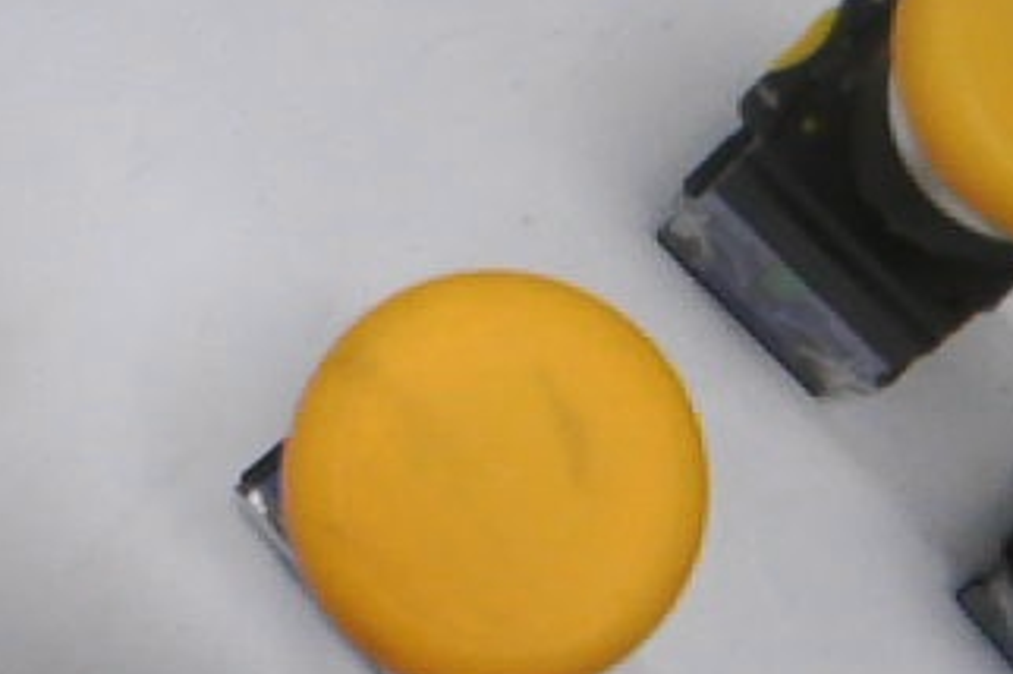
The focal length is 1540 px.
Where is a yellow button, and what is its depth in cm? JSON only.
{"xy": [492, 451], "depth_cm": 13.5}
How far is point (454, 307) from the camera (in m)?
0.14
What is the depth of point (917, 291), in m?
0.18
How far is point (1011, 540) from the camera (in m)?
0.21
